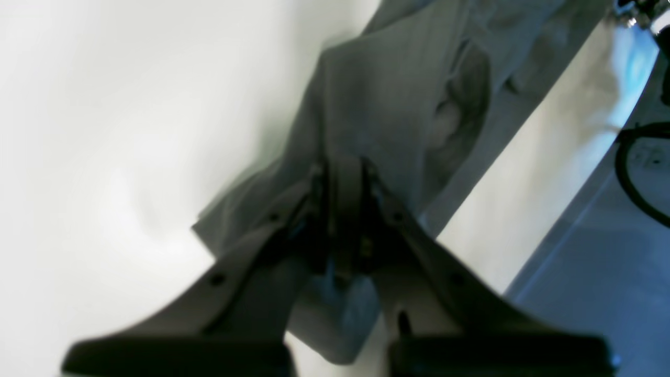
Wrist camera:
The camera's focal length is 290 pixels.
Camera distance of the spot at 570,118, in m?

About 0.237 metres from the camera.

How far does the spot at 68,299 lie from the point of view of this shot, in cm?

13.9 centimetres or so.

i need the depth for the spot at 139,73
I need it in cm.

Approximately 12.9 centimetres.

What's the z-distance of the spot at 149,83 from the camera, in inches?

It's 5.2 inches away.

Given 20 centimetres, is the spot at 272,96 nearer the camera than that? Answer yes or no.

yes

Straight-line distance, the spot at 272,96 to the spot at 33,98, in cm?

Approximately 10.1 centimetres.

